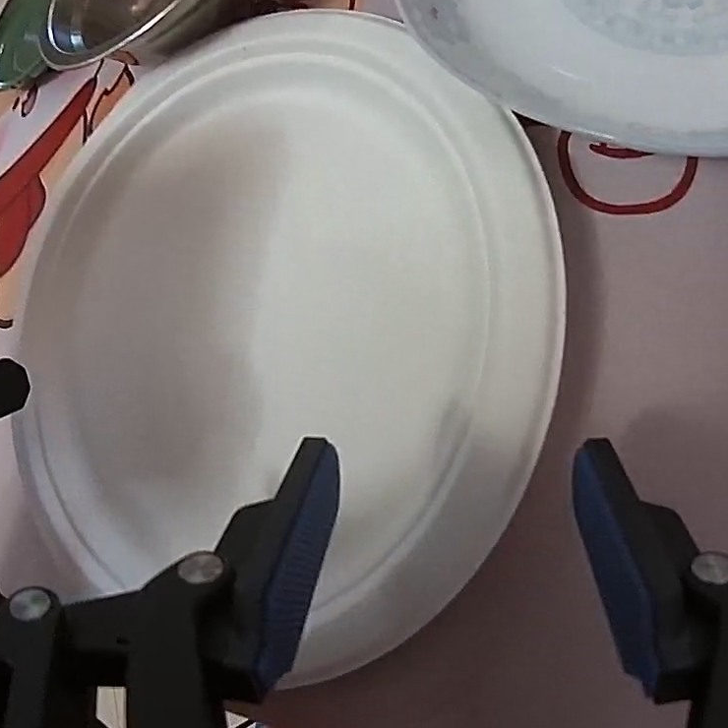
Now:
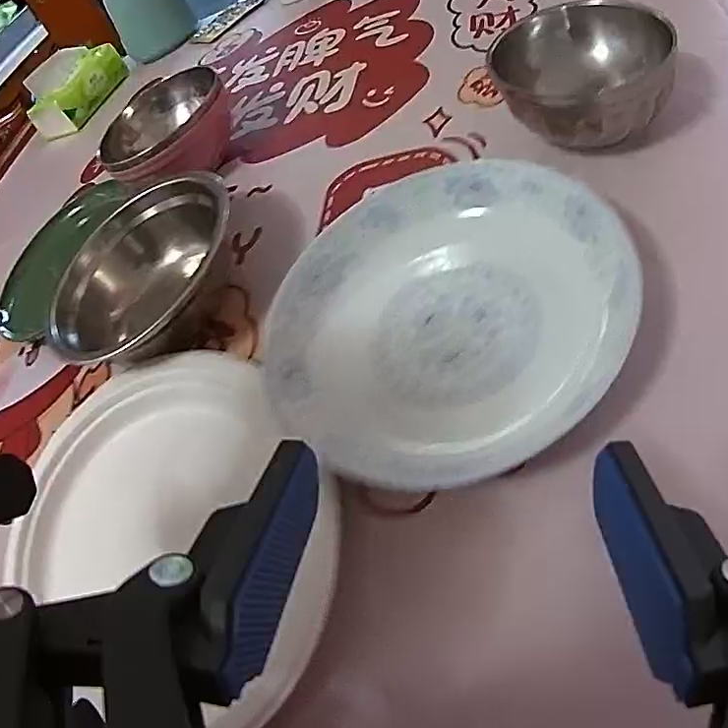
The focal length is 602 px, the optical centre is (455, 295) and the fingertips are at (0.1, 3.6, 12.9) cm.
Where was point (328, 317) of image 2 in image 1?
out of view
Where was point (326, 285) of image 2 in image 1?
out of view
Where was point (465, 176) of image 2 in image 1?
out of view
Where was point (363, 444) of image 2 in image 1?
[566, 99]
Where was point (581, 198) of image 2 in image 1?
out of view
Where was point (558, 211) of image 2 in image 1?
out of view
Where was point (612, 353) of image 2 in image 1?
out of view
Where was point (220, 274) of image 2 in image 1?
out of view
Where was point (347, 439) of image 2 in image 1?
[539, 93]
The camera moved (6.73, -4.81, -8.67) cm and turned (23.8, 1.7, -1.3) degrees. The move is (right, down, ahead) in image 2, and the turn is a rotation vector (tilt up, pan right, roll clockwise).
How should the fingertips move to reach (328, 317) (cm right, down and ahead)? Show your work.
In image 1: out of view, so can't triangulate
Depth by eye ~ 30.2 cm
Right of the camera = (x - centre x) * depth / focal length = (328 - 455) * 30.2 / 602 = -6.4 cm
Down from the camera = (y - centre y) * depth / focal length = (317 - 295) * 30.2 / 602 = 1.1 cm
From the fingertips = (right, down, depth) - fingertips = (-6.4, 1.1, 30.2) - (0.1, 3.6, 12.9) = (-6.5, -2.5, 17.3) cm
Between the fingers? no
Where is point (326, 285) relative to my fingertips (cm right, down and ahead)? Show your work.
In image 1: out of view, so can't triangulate
Depth by eye ~ 30.8 cm
Right of the camera = (x - centre x) * depth / focal length = (326 - 455) * 30.8 / 602 = -6.6 cm
Down from the camera = (y - centre y) * depth / focal length = (285 - 295) * 30.8 / 602 = -0.5 cm
From the fingertips = (right, down, depth) - fingertips = (-6.6, -0.5, 30.8) - (0.1, 3.6, 12.9) = (-6.7, -4.1, 17.9) cm
Between the fingers? no
